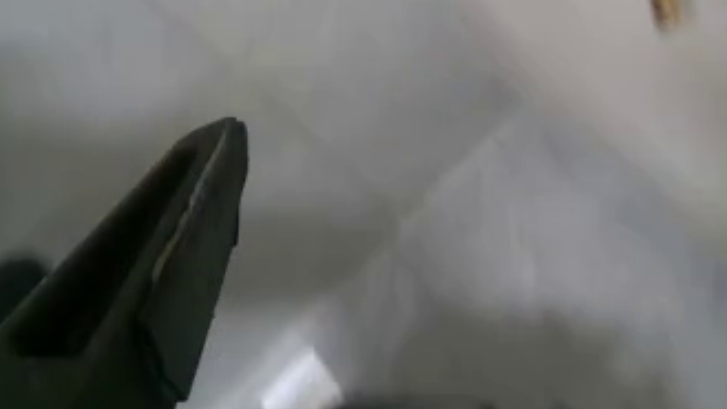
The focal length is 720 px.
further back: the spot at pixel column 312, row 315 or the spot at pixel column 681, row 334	the spot at pixel column 312, row 315
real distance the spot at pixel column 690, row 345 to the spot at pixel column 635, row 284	92 mm
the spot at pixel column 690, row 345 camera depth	739 mm
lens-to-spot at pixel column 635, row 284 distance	797 mm
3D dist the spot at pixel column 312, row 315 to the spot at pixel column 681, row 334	586 mm
